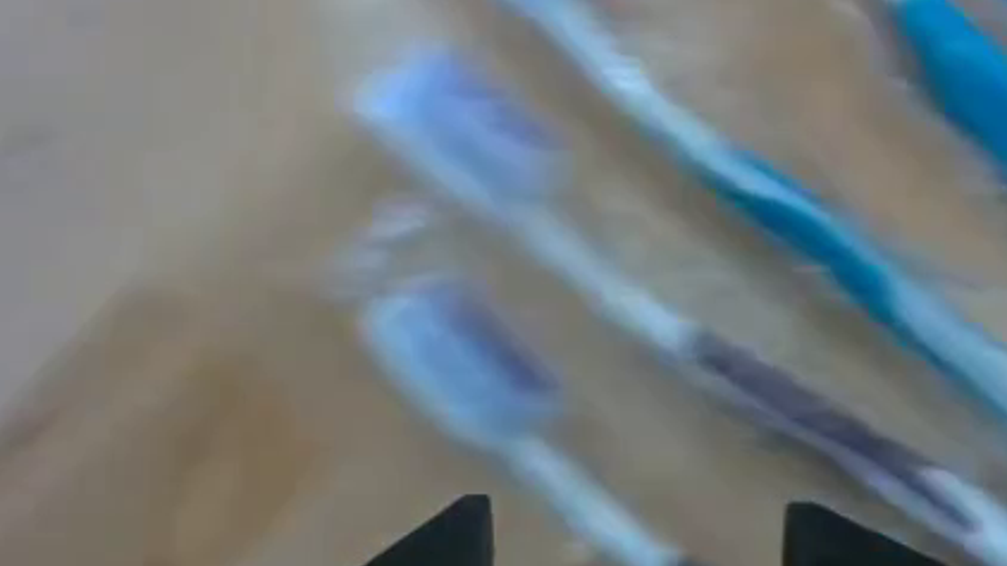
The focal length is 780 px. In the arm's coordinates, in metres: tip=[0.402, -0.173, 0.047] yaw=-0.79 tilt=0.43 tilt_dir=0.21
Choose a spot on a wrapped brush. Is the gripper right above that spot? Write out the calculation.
Wrapped brush: at (542, 476)
Where the gripper would land: (528, 475)
Gap right in the picture ≈ 0.004 m
Gap up in the picture ≈ -0.001 m
Picture right, in the arm's axes = (cos(yaw), sin(yaw)) = (cos(-0.79), sin(-0.79)) = (0.704, -0.710)
Picture up, in the arm's axes = (-sin(yaw), cos(yaw)) = (0.710, 0.704)
Move = gap right × picture right + gap up × picture up = 0.004 × (0.704, -0.710) + (-0.001) × (0.710, 0.704) = (0.002, -0.004) m
Target = tip + move = (0.402, -0.173) + (0.002, -0.004) = (0.404, -0.177) m
Length of the move = √(0.002² + (-0.004)²) = 0.004 m
Lined up (within 0.02 m)? 0.004 < 0.02, so yes
